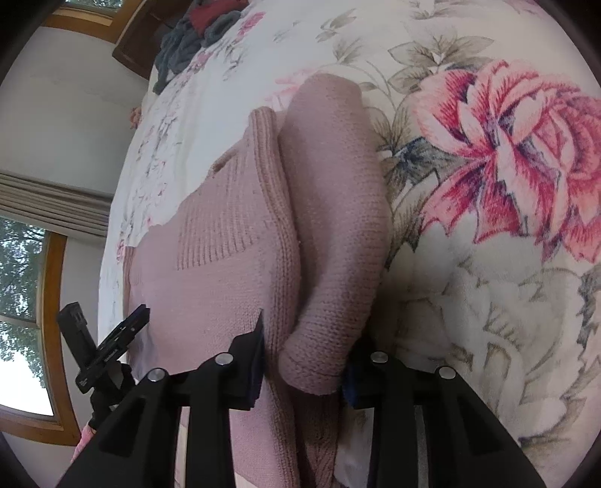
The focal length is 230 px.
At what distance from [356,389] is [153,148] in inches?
27.83

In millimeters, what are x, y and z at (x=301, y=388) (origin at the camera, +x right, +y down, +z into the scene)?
(0, 52, 80)

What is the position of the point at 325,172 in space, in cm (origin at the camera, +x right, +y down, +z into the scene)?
(1.1, -3.6, 9.5)

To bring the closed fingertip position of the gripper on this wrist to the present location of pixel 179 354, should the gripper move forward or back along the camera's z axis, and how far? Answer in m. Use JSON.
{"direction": "forward", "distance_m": 0.074}

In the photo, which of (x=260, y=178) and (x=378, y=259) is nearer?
(x=378, y=259)

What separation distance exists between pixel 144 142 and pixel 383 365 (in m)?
0.91

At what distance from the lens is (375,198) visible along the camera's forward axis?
3.37 inches

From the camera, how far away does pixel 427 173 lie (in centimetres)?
8.6

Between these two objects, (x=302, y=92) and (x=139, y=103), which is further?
(x=139, y=103)

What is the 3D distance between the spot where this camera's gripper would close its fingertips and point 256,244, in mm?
51

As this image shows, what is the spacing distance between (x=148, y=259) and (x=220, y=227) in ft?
0.68

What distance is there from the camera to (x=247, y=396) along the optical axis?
0.207ft

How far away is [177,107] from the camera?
0.44 meters

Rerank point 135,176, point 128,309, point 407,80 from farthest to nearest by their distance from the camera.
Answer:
1. point 135,176
2. point 128,309
3. point 407,80

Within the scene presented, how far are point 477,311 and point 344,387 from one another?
57mm

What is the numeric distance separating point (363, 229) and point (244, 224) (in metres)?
0.08

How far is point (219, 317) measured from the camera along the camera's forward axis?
15.3cm

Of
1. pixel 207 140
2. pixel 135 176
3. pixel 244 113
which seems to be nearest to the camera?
pixel 244 113

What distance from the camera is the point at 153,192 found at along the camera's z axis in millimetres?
403

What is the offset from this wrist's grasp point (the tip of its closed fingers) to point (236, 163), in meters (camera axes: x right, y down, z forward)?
(-0.053, -0.110, 0.040)

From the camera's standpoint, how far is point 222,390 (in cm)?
6.3

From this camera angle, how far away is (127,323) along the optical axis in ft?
0.77

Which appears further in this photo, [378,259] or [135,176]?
[135,176]

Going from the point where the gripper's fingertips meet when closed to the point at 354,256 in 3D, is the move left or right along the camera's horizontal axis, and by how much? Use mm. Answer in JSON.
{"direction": "right", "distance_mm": 19}

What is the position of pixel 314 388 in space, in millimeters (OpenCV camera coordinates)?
(5, 51, 78)

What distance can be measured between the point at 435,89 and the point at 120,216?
0.90m

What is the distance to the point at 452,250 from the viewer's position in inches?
2.89
